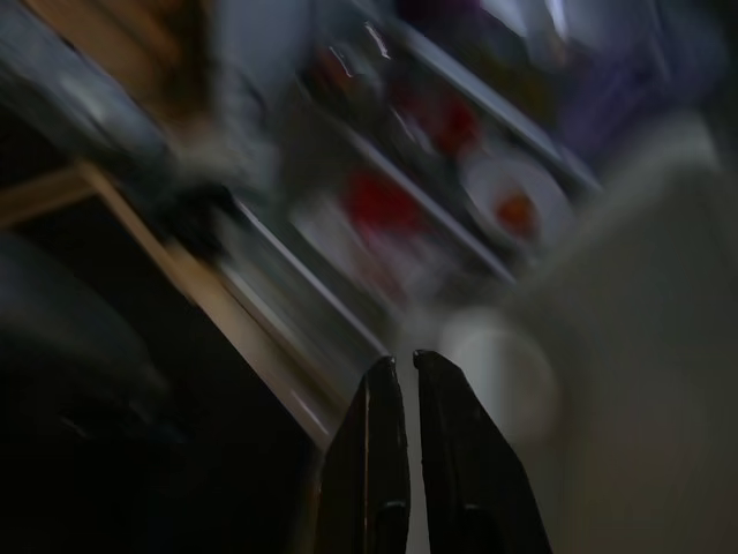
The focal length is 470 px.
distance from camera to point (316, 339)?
86.8 cm
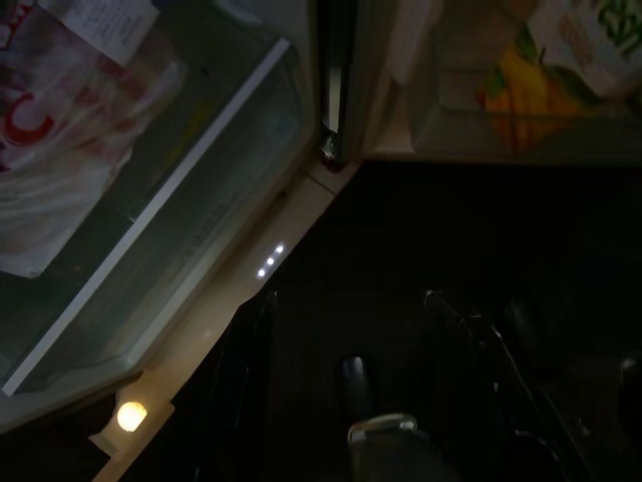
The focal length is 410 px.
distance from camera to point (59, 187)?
37.5 cm
